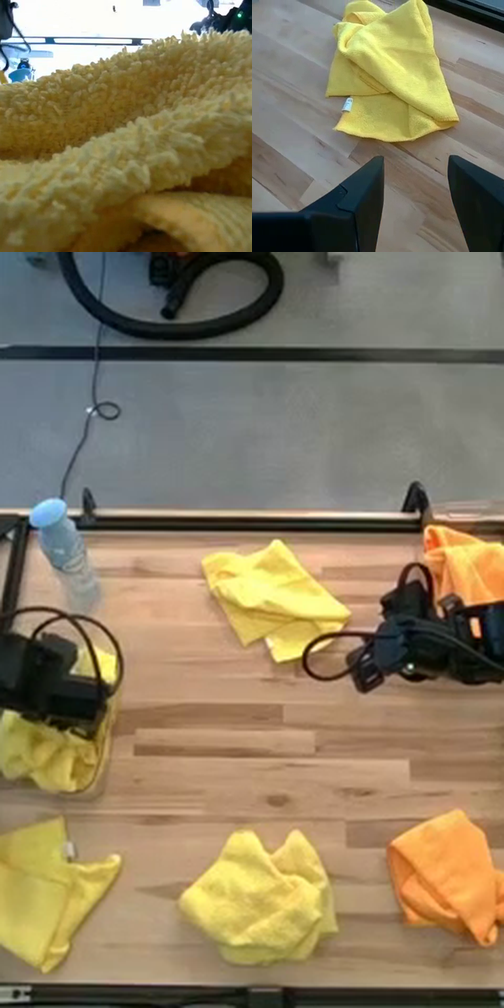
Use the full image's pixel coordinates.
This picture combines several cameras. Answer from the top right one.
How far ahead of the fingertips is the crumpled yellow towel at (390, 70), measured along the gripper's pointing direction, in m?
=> 0.202
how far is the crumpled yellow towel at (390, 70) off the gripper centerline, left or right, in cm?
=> 2.0 to the left
